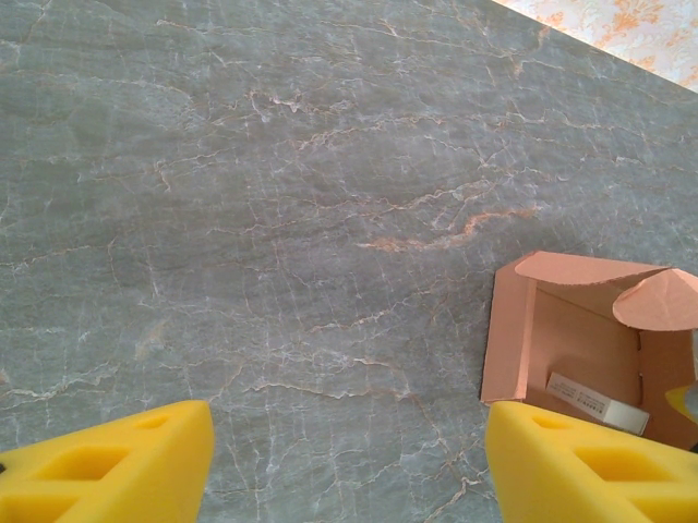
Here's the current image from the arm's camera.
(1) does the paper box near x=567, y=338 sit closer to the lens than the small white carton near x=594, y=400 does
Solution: No
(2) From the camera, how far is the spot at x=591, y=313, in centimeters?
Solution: 35.0 cm from the camera.
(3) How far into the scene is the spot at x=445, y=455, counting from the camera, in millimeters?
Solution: Estimated at 271 mm.
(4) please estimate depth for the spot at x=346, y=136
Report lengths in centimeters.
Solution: The depth is 32.6 cm.
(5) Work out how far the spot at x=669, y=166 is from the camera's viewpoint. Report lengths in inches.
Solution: 18.2 in or so.
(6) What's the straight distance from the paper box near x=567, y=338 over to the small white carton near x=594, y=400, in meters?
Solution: Just about 0.070 m.
